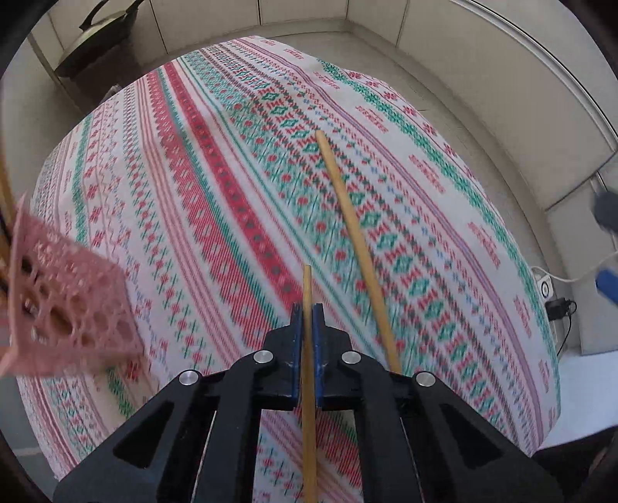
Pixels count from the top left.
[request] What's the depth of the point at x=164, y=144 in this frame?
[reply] Estimated at 16.7 cm.
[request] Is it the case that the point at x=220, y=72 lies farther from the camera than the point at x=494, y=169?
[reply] no
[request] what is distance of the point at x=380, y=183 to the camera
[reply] The depth is 16.1 cm.
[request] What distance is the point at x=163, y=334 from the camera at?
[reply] I'd say 12.6 cm.
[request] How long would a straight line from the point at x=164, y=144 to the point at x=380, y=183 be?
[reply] I get 18.5 cm.
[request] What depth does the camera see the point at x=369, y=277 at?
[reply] Around 13.6 cm.
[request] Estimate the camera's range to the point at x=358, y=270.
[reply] The depth is 14.1 cm.
